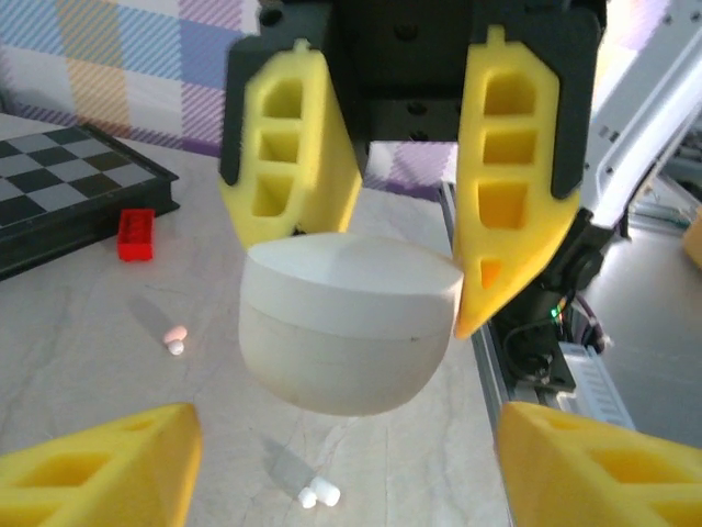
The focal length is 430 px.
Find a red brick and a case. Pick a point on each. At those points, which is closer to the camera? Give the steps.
Red brick: at (135, 234), depth: about 43.8 cm
Case: at (349, 329), depth: about 6.4 cm
Comparison: 6.4 < 43.8
Closer to the camera: case
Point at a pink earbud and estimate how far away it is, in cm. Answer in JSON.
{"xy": [176, 335], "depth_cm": 36.2}
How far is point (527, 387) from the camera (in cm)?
40.6
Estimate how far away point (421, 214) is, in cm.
63.0
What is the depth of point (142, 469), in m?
0.07
